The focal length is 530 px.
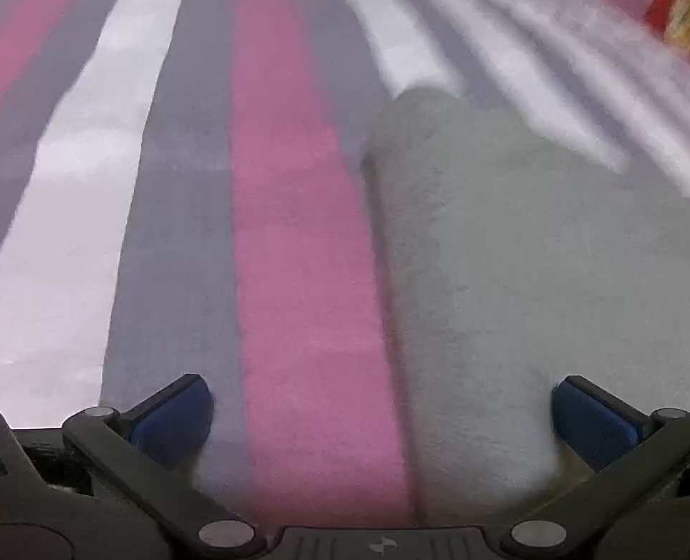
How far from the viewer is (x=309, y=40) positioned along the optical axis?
32.2 cm

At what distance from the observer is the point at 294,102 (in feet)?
0.876

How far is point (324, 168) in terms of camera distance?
0.769 feet

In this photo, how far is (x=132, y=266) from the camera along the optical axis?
178 millimetres

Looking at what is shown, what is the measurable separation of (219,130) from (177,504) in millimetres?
203

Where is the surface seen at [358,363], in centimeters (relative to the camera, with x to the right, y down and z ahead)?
(0.4, 2.7, 17.1)

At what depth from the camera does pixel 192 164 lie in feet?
0.724

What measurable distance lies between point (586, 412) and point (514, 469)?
0.022 meters

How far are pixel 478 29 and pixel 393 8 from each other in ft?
0.251

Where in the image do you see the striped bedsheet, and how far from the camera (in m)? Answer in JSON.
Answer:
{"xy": [99, 159], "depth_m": 0.212}

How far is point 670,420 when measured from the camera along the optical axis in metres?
0.083

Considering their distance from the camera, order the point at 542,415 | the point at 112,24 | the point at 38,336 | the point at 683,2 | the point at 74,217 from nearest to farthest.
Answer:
1. the point at 542,415
2. the point at 38,336
3. the point at 74,217
4. the point at 112,24
5. the point at 683,2

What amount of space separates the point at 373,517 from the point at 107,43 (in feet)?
1.000

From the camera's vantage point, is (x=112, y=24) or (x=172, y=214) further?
(x=112, y=24)

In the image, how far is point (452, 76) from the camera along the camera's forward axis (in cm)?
32.1

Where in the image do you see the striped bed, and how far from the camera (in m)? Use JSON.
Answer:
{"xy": [184, 159], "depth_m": 0.221}

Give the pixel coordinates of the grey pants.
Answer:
(584, 259)

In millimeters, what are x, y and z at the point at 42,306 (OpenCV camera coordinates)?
(-105, 10, 160)

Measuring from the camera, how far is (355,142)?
0.252 meters

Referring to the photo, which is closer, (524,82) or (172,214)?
(172,214)
